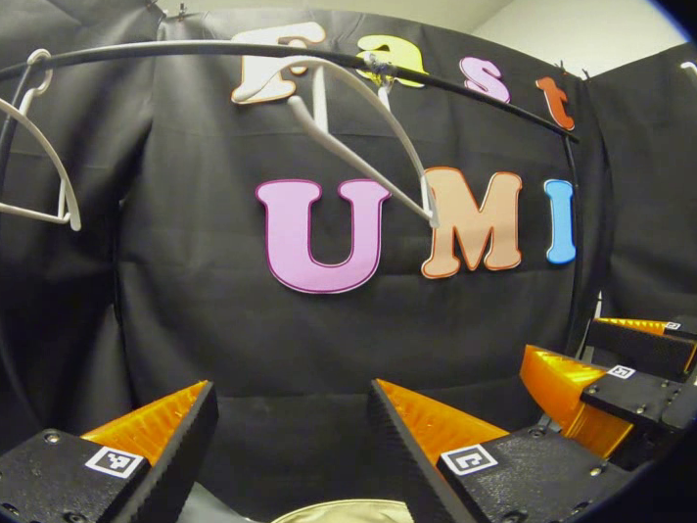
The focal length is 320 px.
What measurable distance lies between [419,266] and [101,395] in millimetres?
802

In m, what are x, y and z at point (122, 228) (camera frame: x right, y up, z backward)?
(-0.492, 0.077, -0.553)

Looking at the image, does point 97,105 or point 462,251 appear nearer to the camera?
point 97,105

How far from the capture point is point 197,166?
0.607 m

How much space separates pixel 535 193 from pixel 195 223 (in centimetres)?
86.5

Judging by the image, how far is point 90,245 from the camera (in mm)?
475

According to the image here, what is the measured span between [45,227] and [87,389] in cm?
40.7

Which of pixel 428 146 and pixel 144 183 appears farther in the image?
pixel 428 146

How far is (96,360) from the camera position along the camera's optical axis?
0.477m

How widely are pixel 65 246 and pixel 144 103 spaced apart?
0.449m

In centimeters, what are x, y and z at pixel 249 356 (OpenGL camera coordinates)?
(-20.5, -23.6, -61.8)

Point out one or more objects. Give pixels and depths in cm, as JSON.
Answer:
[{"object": "dark curved rail", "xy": [214, 48], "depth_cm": 18.1}]

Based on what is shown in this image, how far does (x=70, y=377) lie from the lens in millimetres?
408

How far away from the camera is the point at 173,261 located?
58.4 centimetres

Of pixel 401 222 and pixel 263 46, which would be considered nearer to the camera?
pixel 263 46

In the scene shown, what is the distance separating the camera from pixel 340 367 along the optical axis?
67.7cm

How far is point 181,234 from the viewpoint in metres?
0.595

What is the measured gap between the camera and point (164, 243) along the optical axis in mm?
580
